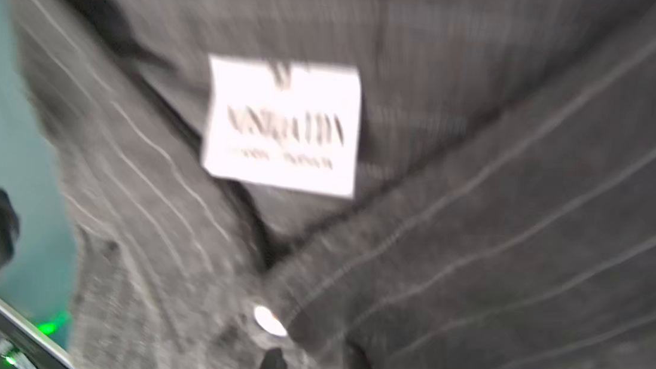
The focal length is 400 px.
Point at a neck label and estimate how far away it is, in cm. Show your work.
Position in the image: (282, 127)
Endpoints: (277, 188), (287, 62)
Size in the image = sqrt((287 - 277)^2 + (188 - 62)^2) = 126 px
True size ≈ 2.3 cm
Distance from the camera = focal length * true size / size in the image = 400 * 2.3 / 126 = 7.3 cm
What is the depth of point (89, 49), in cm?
8.8
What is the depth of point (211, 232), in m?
0.10
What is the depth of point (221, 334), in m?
0.11
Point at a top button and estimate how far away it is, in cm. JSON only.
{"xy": [269, 321], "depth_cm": 9.8}
